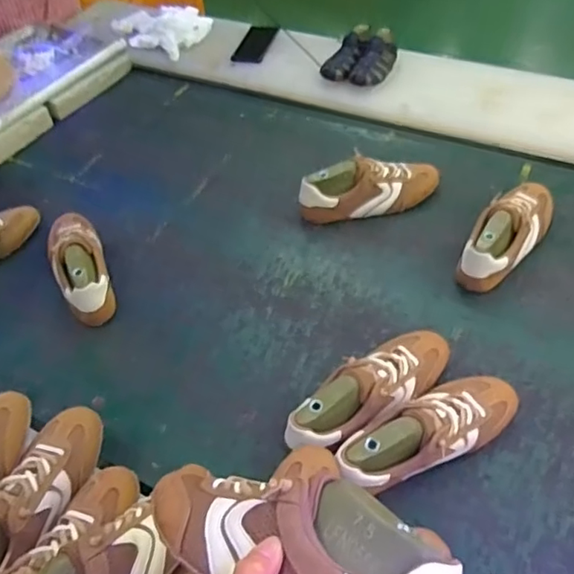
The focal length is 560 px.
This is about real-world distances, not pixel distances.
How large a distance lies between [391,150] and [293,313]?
1.468ft

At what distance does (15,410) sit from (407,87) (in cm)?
95.0

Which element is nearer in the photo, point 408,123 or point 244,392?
point 244,392

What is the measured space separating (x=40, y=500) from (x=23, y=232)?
58.5cm

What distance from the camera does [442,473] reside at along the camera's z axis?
0.681m

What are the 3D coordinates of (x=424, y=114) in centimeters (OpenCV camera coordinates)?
(28.6, -36.0, 115.6)

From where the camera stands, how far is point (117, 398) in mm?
786

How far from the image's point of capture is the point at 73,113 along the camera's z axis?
1.329m

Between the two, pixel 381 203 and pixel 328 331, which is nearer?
pixel 328 331

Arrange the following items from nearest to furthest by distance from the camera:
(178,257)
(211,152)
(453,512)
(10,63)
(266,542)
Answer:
(266,542)
(453,512)
(178,257)
(211,152)
(10,63)

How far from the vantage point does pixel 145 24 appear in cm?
143.6

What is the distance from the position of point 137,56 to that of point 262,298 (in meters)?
0.870

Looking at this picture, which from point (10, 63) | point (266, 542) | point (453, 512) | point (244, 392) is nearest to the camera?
point (266, 542)

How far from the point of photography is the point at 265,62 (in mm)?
1305

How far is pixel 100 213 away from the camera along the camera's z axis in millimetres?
1049

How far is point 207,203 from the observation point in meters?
1.048

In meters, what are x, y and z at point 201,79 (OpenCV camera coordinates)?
(-0.206, -0.497, 1.332)

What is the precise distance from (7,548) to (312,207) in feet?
2.162

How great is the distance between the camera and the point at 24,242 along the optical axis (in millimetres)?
1001

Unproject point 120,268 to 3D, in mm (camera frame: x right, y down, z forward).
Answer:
(-294, -34, 981)

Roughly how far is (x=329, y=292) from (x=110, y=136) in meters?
0.688

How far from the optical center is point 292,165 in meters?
1.113

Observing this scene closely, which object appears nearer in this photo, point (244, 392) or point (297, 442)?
point (297, 442)
